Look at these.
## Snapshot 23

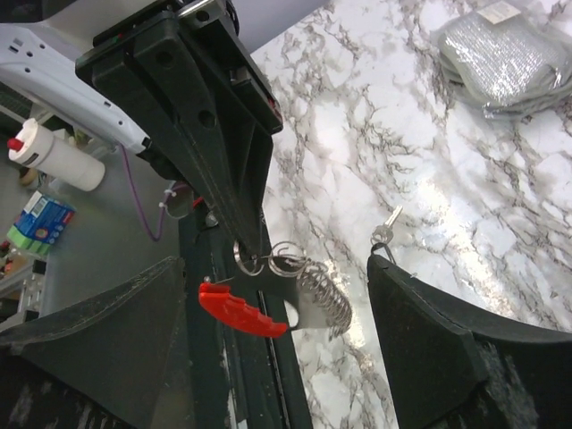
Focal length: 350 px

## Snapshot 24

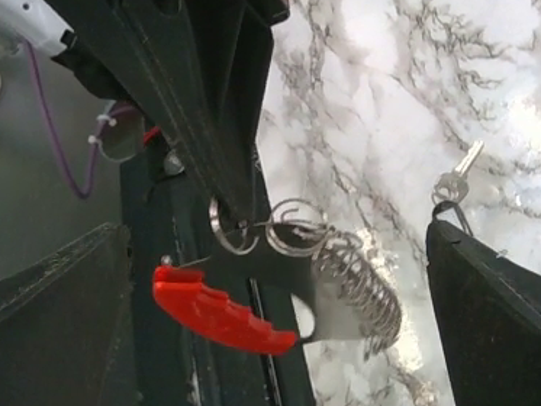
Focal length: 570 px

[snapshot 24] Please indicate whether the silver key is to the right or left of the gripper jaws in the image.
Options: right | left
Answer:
right
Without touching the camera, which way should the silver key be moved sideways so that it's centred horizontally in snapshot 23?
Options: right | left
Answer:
left
